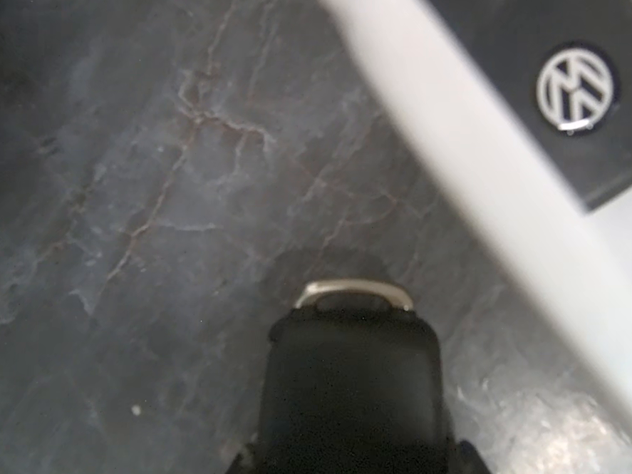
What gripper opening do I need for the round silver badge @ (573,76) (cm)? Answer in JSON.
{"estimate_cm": 1.2}
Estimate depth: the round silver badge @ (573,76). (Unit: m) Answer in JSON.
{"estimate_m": 0.076}
